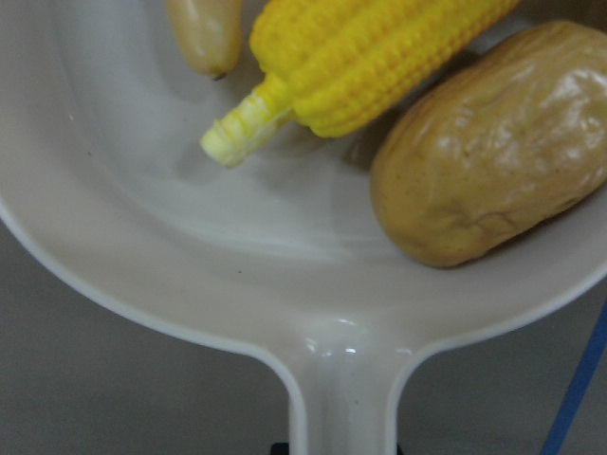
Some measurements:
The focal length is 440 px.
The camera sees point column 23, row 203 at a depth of 12.9 cm.
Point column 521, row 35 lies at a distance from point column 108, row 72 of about 14.5 cm.
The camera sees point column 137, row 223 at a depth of 16.4 cm.
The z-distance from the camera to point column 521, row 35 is 14.2 cm.
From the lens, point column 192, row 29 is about 14.3 cm away.
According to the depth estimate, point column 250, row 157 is 17.6 cm from the camera.
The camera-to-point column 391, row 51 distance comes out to 13.1 cm.
